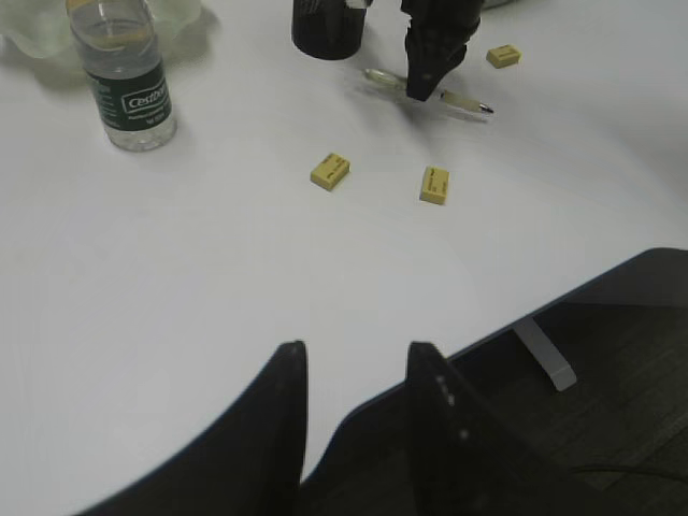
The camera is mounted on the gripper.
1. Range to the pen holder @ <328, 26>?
54.2 centimetres
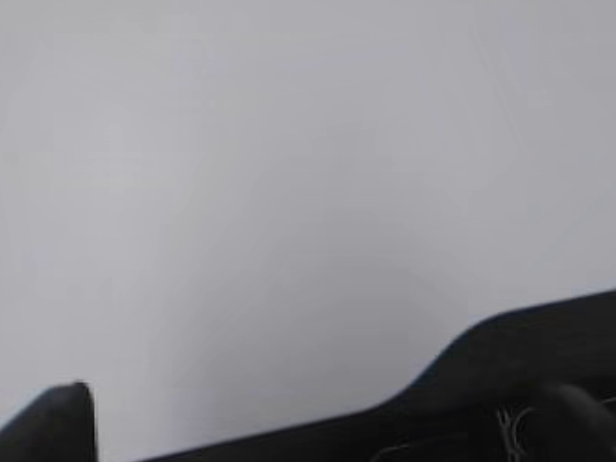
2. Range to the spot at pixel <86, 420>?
11.3 centimetres
